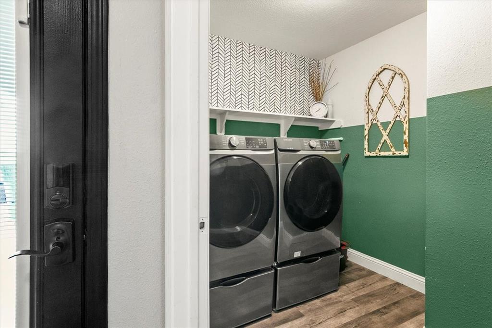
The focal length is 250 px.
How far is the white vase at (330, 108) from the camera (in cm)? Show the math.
Endpoints: (330, 98), (330, 118)
Actual span ≈ 25.0 cm
Apparent span = 118 - 98 = 20 px
Distance from the camera = focal length × actual span / apparent span = 250 × 25.0 / 20 = 312.5 cm
